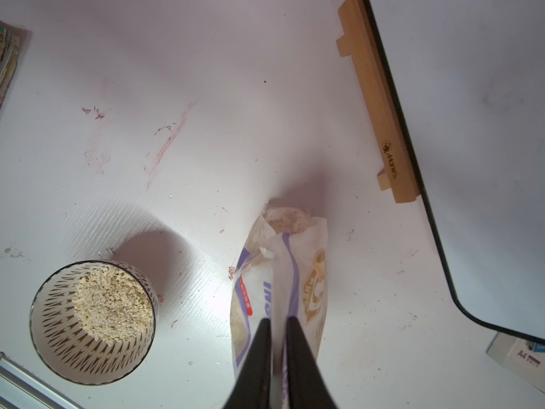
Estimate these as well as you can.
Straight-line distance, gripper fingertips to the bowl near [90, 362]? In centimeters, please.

25.8 cm.

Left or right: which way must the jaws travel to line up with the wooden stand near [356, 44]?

Right.

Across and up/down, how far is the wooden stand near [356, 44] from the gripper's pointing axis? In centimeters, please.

7.5 cm to the right / 11.5 cm up.

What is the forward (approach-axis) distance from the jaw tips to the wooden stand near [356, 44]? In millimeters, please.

197 mm.

